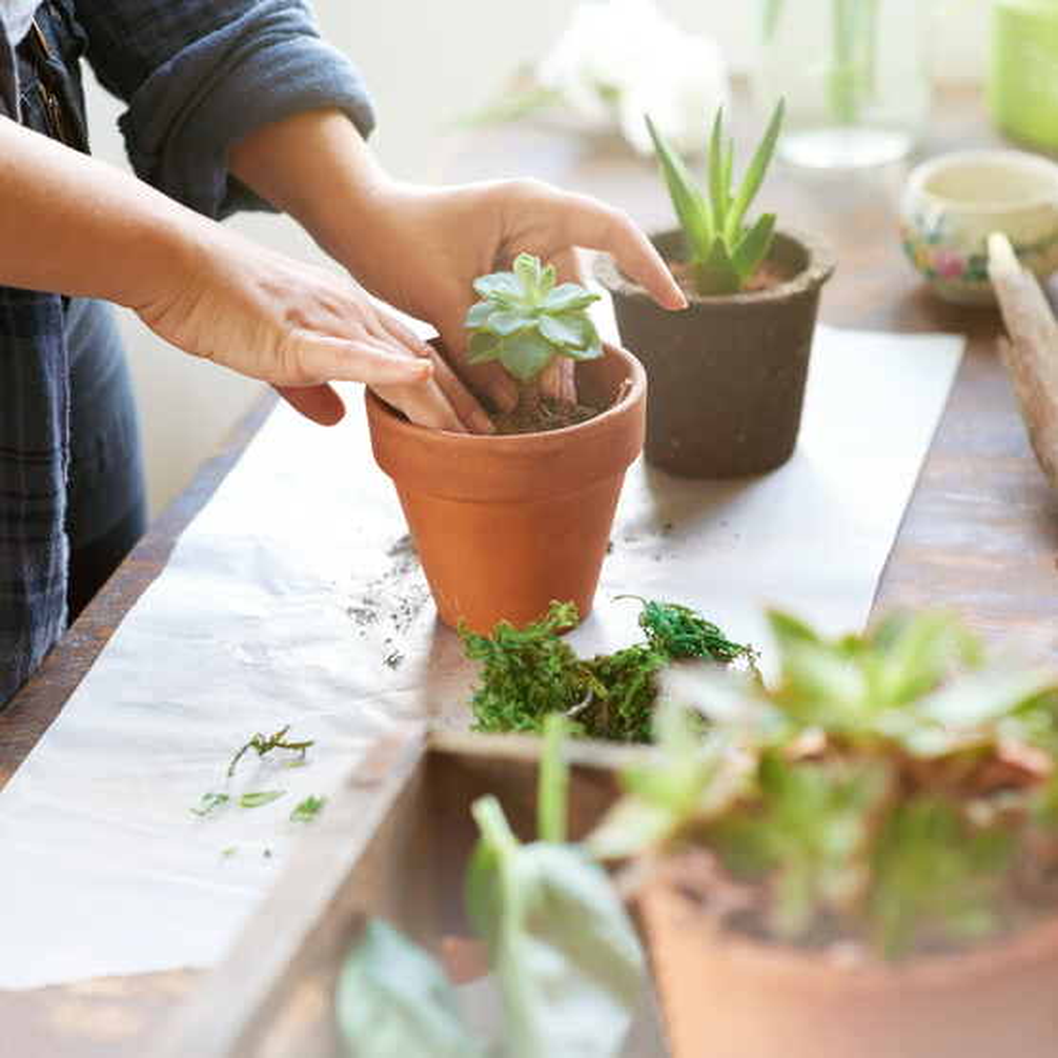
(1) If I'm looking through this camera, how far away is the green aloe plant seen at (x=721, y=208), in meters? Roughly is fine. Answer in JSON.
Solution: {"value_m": 1.01}
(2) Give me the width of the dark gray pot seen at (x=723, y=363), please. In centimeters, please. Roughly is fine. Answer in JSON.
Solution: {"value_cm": 12}
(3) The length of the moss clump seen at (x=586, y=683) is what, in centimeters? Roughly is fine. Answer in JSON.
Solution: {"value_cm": 11}
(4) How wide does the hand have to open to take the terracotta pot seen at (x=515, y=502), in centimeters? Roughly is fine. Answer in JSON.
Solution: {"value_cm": 11}
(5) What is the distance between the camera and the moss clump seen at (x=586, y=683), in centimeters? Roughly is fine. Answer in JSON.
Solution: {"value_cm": 82}
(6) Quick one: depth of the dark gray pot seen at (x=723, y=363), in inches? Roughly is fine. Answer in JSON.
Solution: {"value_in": 40}
